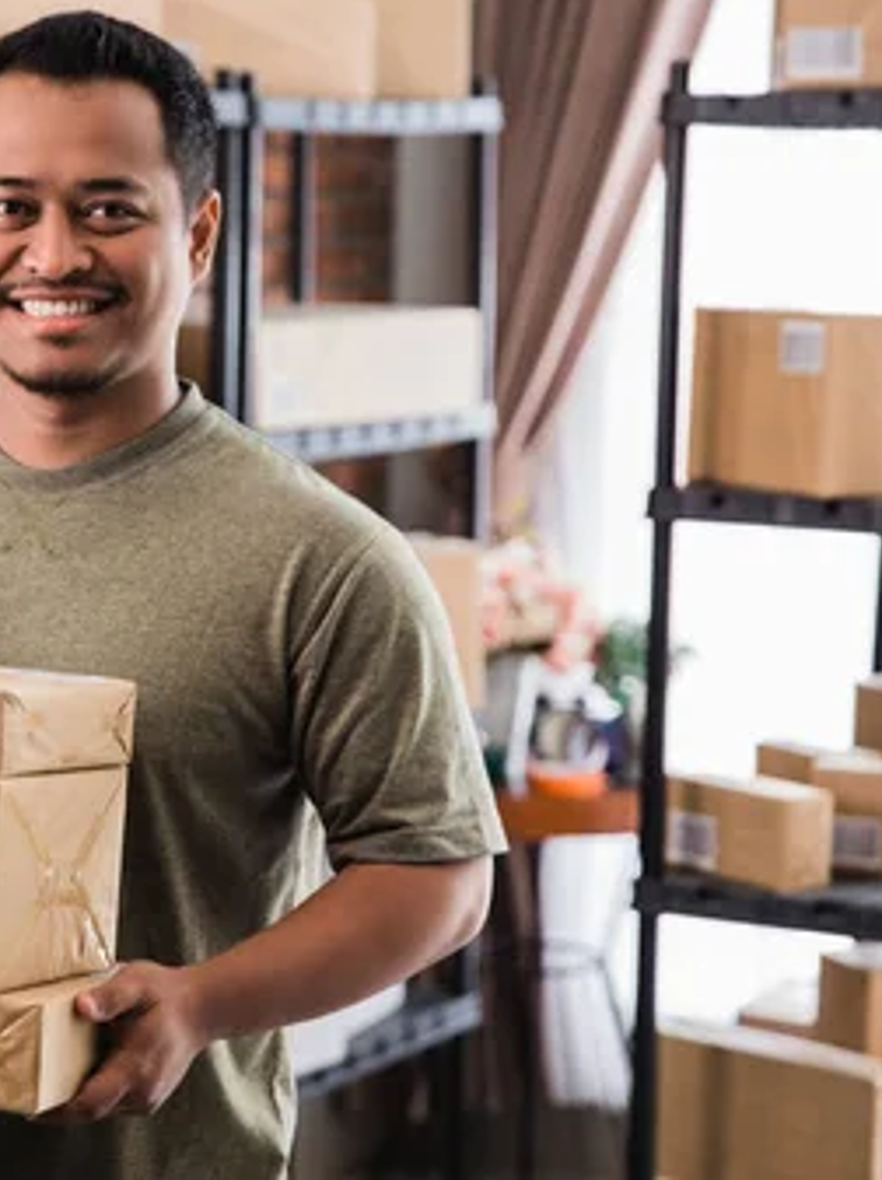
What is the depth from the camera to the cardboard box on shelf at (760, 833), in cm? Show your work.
Edge pixels: (667, 833), (833, 833)
Actual size parallel to the image plane ≈ 20.4 cm
Size in the image = 833 - 667 = 166 px
Focal length ≈ 2910 px
Depth = focal length · actual size / size in the image = 2910 · 20.4 / 166 = 357.6 cm
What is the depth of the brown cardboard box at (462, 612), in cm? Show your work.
Edge pixels: (417, 534), (481, 709)
Actual size parallel to the image plane ≈ 25.4 cm
Size in the image = √((481 - 417)² + (709 - 534)²) = 186 px
Depth = focal length · actual size / size in the image = 2910 · 25.4 / 186 = 397.4 cm
